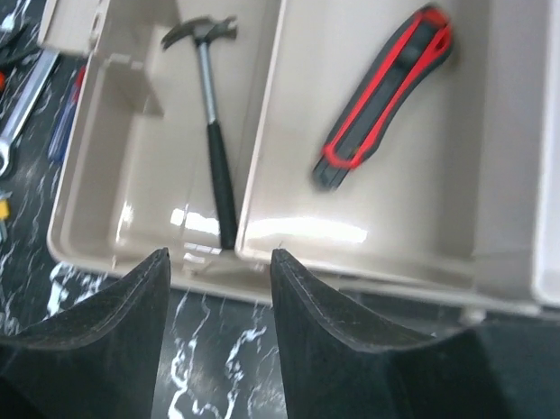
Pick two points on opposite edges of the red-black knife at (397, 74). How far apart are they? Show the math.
True size ≈ 15.3 cm
Edge pixels: (315, 181), (444, 14)
Apparent size = √((444 - 315)² + (181 - 14)²) = 211 px
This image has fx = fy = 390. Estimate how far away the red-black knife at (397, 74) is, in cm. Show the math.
Distance = focal length · true size / apparent size = 390 · 15.3 / 211 = 28.3 cm
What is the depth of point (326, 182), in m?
0.26
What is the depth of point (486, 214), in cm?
20.5
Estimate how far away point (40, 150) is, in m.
0.41
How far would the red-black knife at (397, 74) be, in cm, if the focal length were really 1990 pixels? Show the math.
Distance = focal length · true size / apparent size = 1990 · 15.3 / 211 = 144.3 cm
